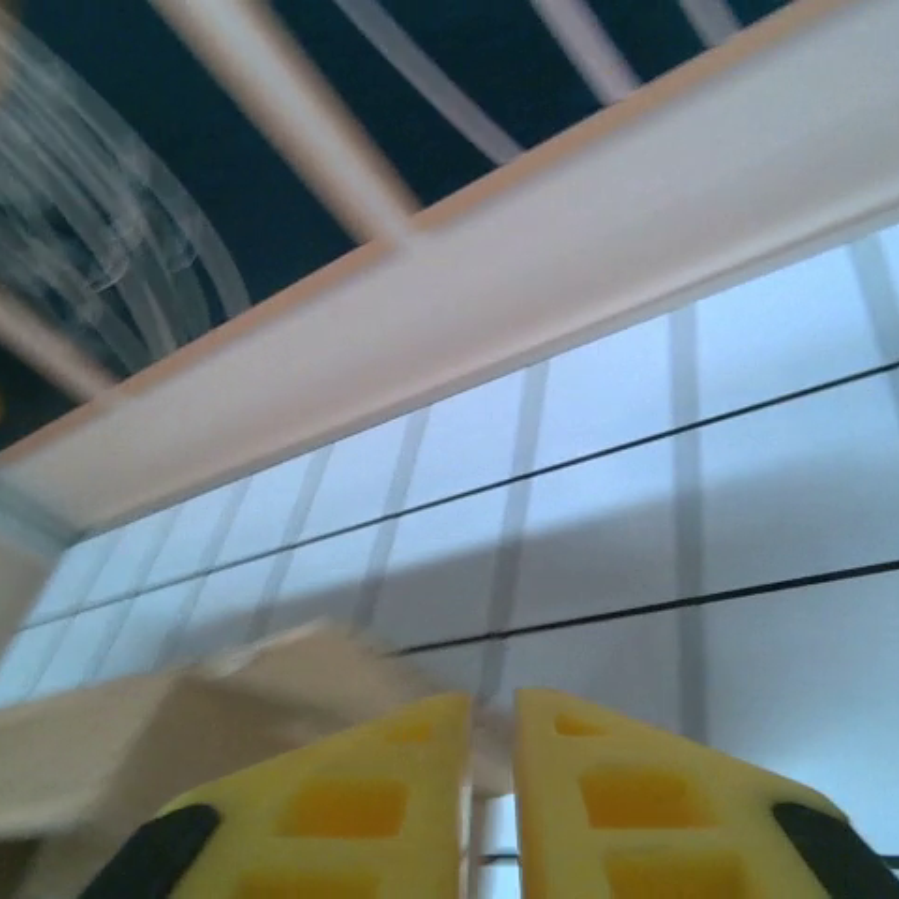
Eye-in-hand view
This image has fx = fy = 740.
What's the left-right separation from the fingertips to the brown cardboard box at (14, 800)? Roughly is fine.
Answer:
14 cm to the left
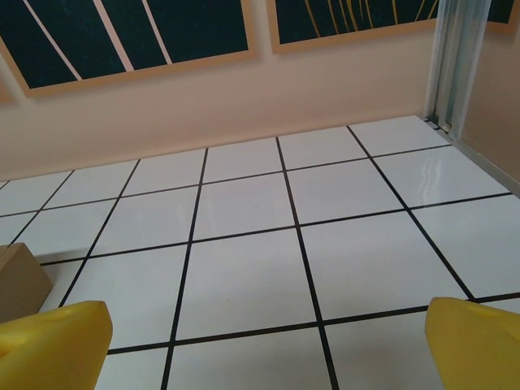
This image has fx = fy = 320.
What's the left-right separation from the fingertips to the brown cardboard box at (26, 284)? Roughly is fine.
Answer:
18 cm to the left
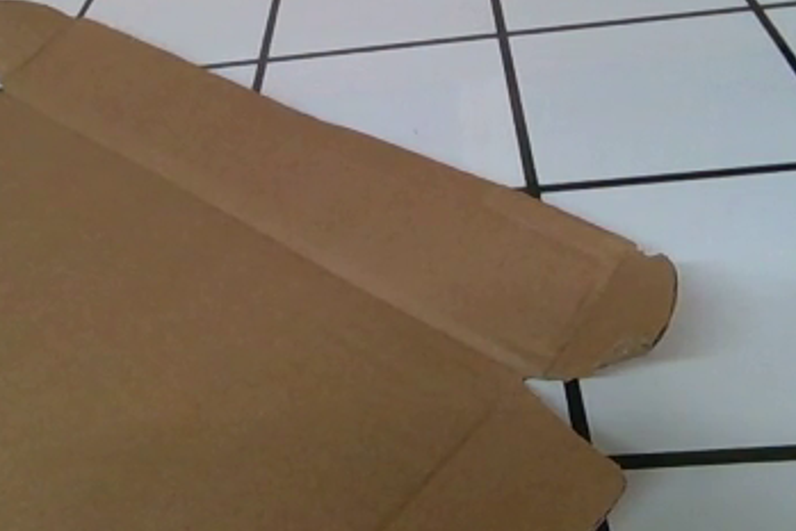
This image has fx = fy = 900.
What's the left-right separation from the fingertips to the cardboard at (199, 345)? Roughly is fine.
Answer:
4 cm to the left
